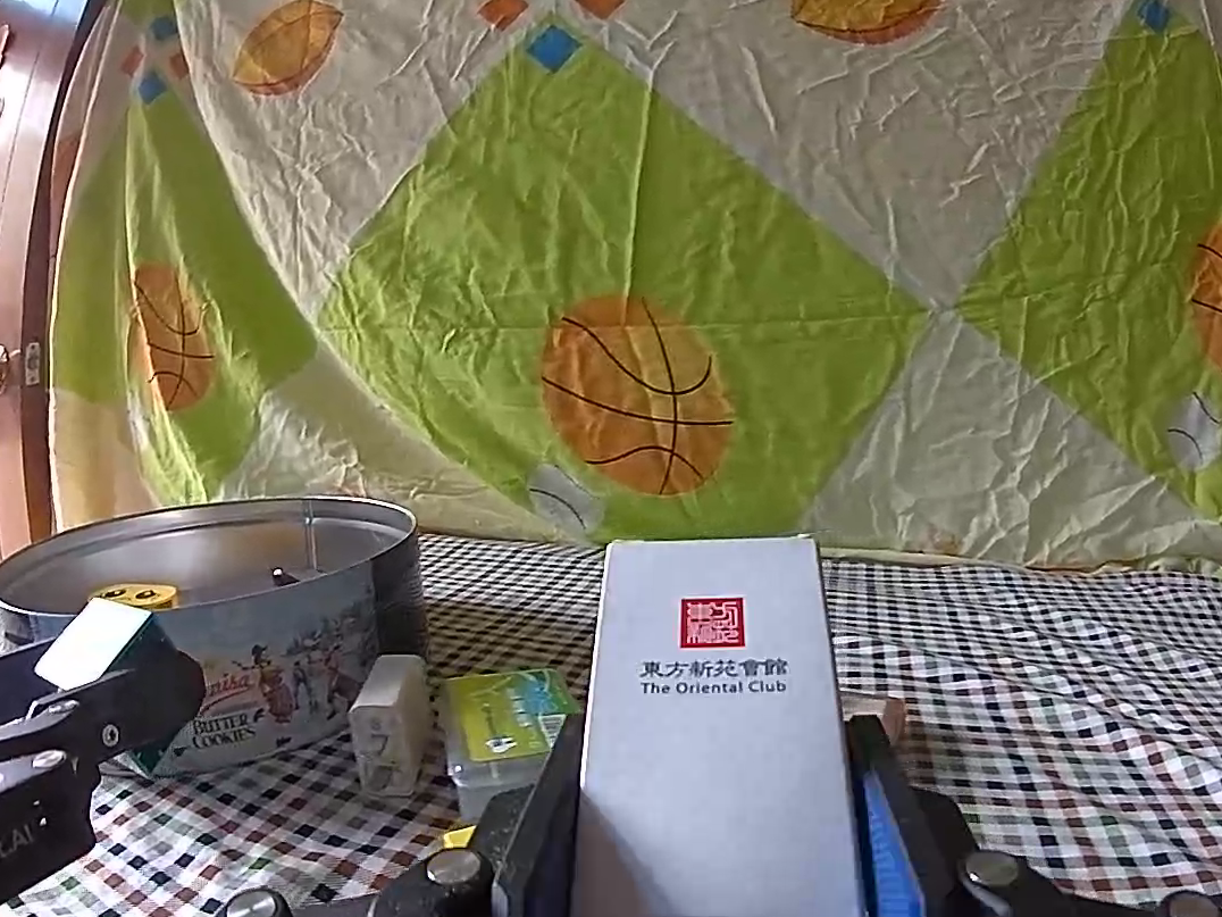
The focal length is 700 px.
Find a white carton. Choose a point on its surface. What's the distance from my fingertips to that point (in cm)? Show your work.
Where the fingertips would meet: pixel (722, 745), depth ≈ 12.9 cm
White carton: pixel (718, 860), depth ≈ 9.0 cm
Forward = object depth - fingertip depth = 9.0 - 12.9 = -3.9 cm
Right of the fingertips ≈ -0.1 cm
Down from the fingertips ≈ 0.6 cm
Straight-line distance = sqrt(forward^2 + right^2 + down^2) = sqrt((-3.9)^2 + (-0.1)^2 + 0.6^2) = 3.9 cm
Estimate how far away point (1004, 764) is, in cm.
26.1
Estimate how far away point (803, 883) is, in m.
0.087
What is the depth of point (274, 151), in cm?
48.8
